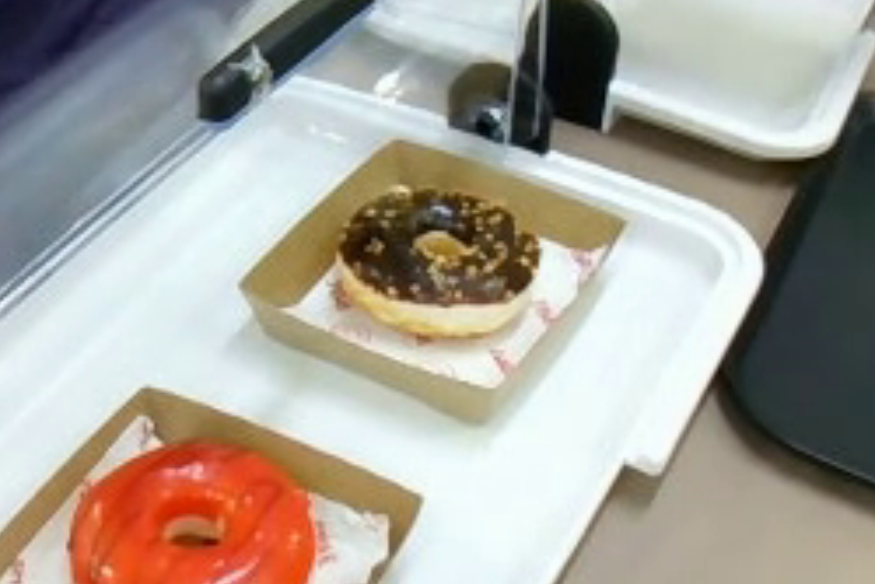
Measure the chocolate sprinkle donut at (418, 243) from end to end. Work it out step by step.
True span ≈ 9.2 cm
Edges: (341, 239), (536, 257)
Apparent span = √((536 − 341)² + (257 − 239)²) = 196 px
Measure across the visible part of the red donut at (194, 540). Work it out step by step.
True span ≈ 8.8 cm
Edges: (71, 550), (313, 550)
Apparent span = 313 − 71 = 242 px
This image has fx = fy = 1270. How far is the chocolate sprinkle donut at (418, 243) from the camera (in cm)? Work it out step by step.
Distance = focal length × true span / apparent span = 1270 × 9.2 / 196 = 59.6 cm
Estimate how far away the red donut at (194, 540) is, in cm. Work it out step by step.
Distance = focal length × true span / apparent span = 1270 × 8.8 / 242 = 46.2 cm
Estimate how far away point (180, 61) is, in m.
0.413
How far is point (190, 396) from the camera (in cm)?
55.7
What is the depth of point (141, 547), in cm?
45.3
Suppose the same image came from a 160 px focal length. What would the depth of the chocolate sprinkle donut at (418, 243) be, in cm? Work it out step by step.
Distance = focal length × true span / apparent span = 160 × 9.2 / 196 = 7.5 cm
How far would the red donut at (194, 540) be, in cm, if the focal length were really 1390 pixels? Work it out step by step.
Distance = focal length × true span / apparent span = 1390 × 8.8 / 242 = 50.5 cm
